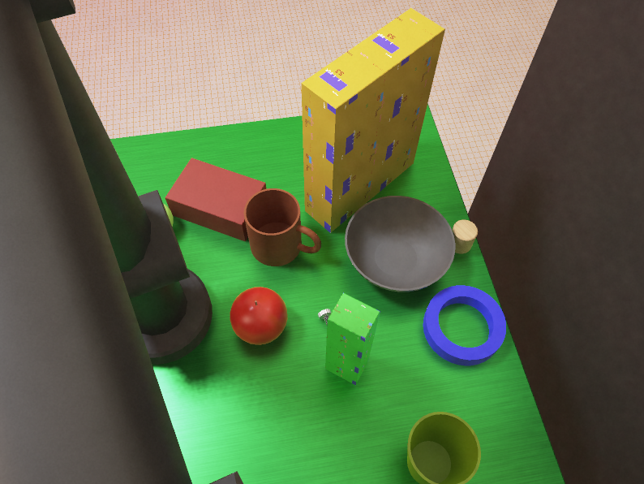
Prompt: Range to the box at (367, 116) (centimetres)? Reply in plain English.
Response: About 71.4 cm.

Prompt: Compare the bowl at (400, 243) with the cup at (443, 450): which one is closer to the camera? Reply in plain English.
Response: Looks like the cup.

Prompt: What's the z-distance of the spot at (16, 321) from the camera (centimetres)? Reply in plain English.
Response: 19.0 cm or so.

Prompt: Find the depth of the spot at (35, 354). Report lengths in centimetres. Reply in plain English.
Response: That's 18.9 cm.

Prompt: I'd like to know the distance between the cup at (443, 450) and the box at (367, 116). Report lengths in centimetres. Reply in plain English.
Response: Around 43.1 cm, point to point.

